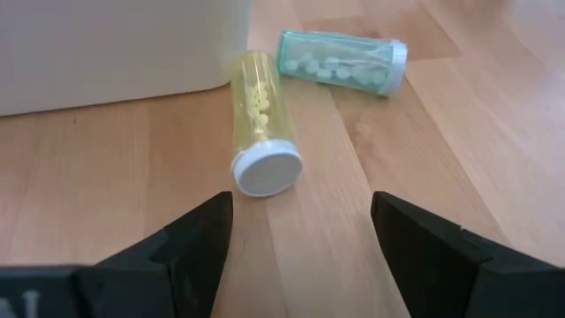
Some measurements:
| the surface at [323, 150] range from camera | 133 mm. |
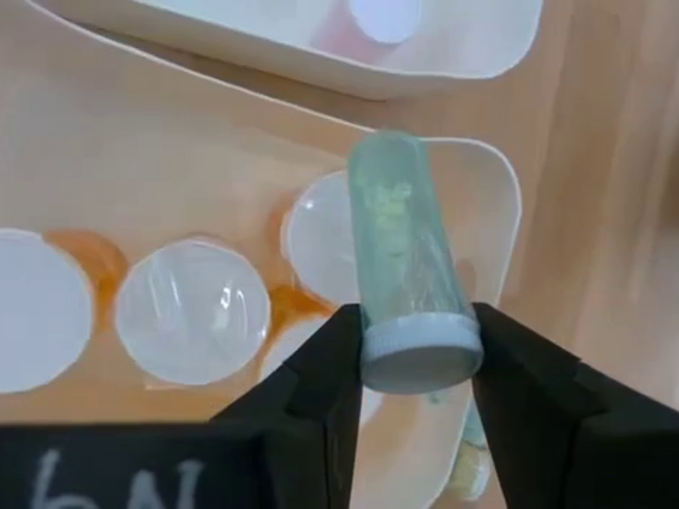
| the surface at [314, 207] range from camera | 152 mm. |
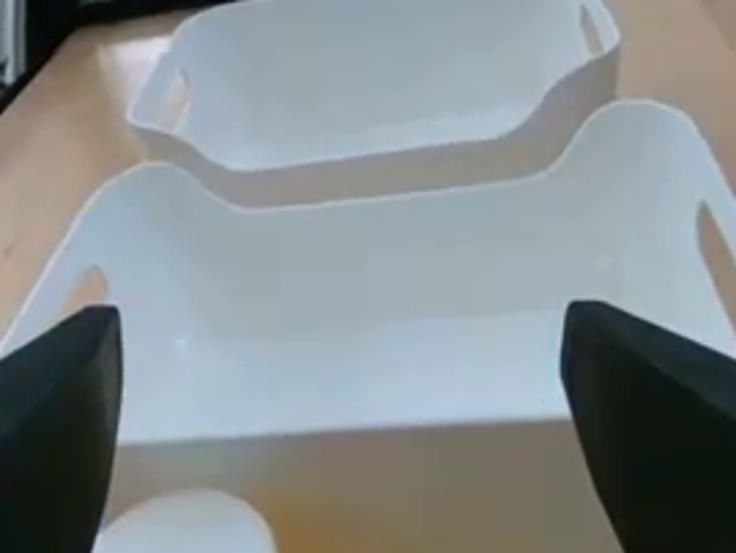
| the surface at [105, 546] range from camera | 200 mm. |
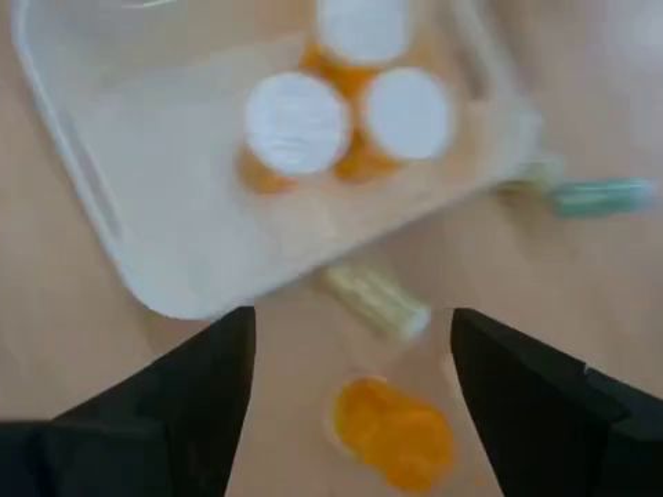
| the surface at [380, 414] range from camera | 214 mm. |
